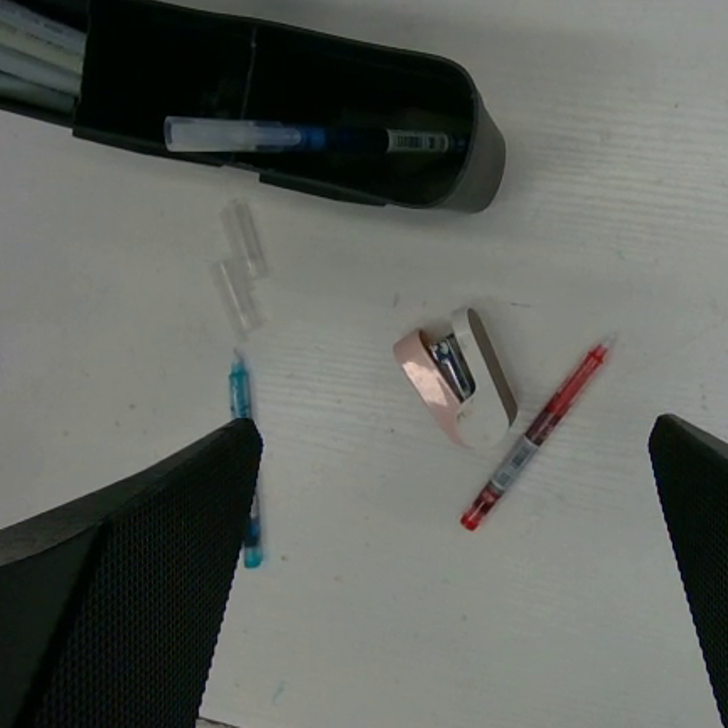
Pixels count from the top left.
Input: Is 10 inches more than the distance from the fingertips to the red pen at column 562, row 400? Return a boolean.
Output: True
Input: Sideways distance, fingertips to the white-and-blue pen at column 240, row 374?
Output: 4.7 inches to the left
Input: Along the approach direction, how far is the white-and-blue pen at column 240, row 374 past the fingertips?
Output: 5.1 inches
